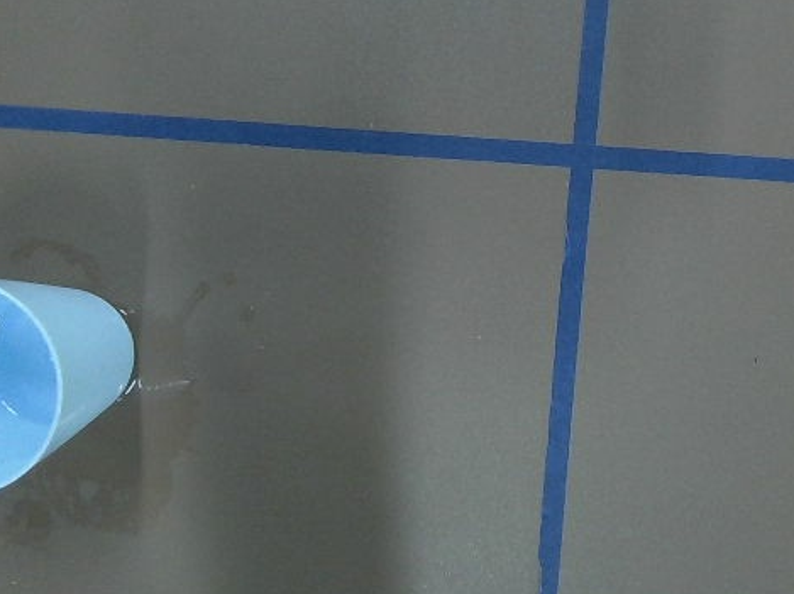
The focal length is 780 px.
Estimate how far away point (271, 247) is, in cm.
34.5
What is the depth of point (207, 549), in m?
0.35
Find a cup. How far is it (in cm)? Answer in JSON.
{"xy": [19, 363], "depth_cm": 34.4}
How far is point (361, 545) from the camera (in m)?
0.35
